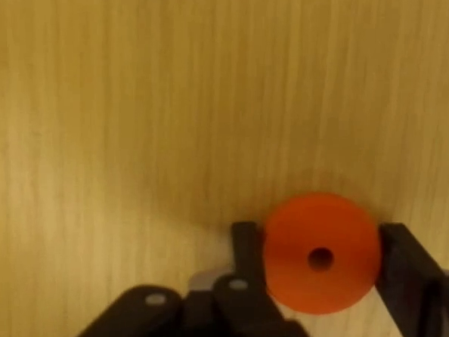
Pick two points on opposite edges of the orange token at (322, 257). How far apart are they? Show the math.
Real size: about 3.6 cm
Opposite edges: (322, 192), (322, 314)
Size in the image = 314 - 192 = 122 px
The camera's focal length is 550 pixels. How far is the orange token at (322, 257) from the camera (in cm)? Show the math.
Distance = focal length * real size / size in the image = 550 * 3.6 / 122 = 16.2 cm
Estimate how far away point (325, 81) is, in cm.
15.7
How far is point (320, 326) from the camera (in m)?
0.179
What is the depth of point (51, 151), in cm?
15.9
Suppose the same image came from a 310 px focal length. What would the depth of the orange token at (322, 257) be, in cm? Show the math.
Distance = focal length * real size / size in the image = 310 * 3.6 / 122 = 9.1 cm
